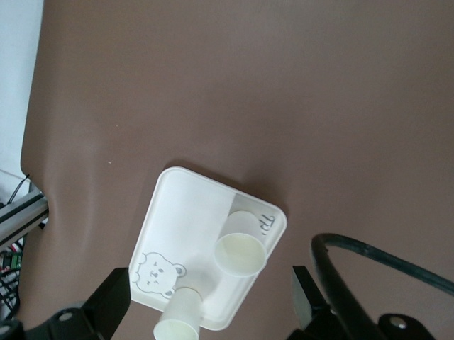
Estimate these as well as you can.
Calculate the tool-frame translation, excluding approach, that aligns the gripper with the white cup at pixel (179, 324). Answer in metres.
Left by 0.067 m, down by 0.220 m.
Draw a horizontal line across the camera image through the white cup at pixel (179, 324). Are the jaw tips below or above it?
Above.
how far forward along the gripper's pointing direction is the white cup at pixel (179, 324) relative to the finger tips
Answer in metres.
0.256 m.
